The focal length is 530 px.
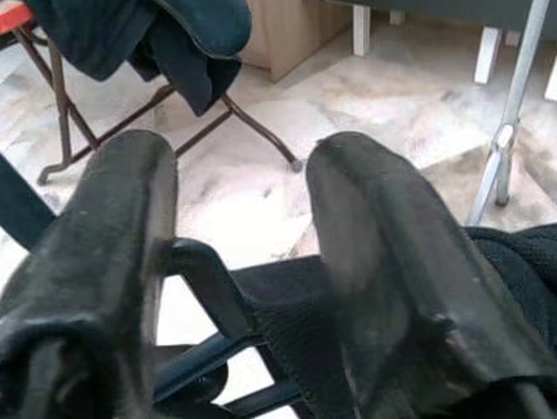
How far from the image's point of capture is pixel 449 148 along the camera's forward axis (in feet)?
3.955

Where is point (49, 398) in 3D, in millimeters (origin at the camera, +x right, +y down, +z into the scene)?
(-25, 20, 54)

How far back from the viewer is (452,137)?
48.43 inches

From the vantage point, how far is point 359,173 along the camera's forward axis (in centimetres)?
7.7

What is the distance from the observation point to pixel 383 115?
1322 mm

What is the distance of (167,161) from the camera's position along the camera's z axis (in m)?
0.096

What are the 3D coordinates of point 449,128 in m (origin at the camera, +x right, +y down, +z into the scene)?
(0.390, -0.184, 1.255)

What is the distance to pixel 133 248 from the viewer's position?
0.204 ft

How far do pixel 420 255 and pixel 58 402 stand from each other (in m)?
0.045

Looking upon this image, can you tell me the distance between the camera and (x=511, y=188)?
1114 mm

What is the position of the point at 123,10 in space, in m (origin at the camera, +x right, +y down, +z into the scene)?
(-0.238, -0.304, 0.800)

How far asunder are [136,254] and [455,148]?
1218mm

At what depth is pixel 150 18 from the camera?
80.8cm

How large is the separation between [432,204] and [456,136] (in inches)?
48.59

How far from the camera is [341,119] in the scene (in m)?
1.331

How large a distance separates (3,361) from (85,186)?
34 millimetres
